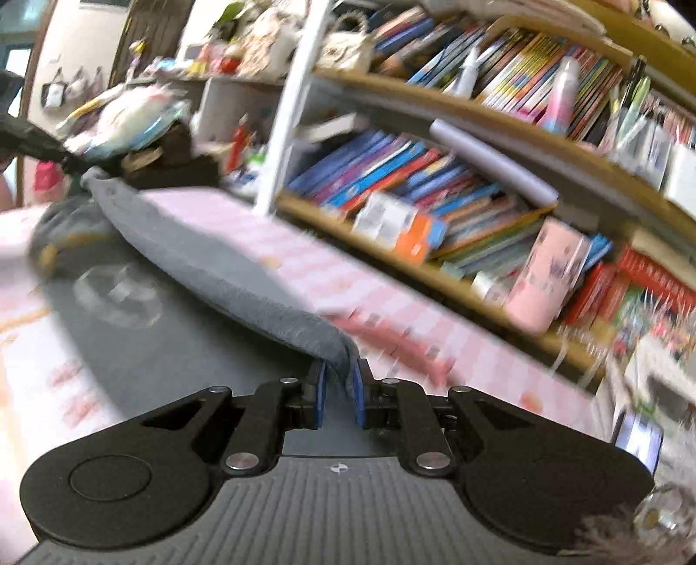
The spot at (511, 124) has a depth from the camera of 15.6 in.
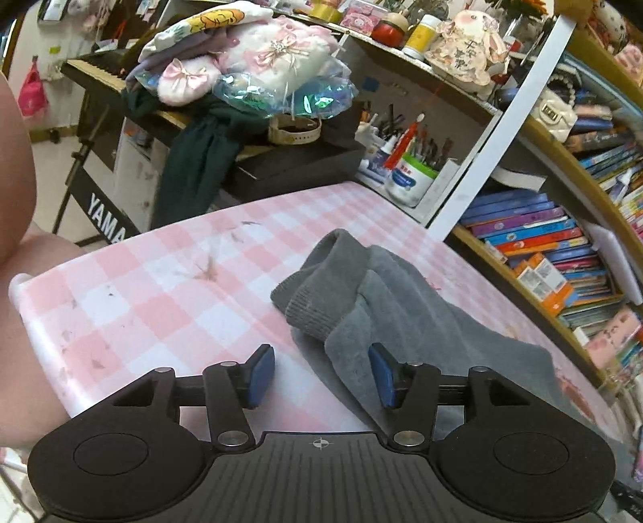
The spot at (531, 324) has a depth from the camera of 20.3 in.
